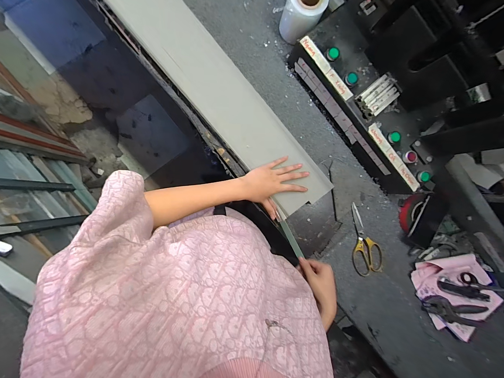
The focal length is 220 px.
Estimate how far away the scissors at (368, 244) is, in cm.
60.4
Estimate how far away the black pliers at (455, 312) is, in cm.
62.3
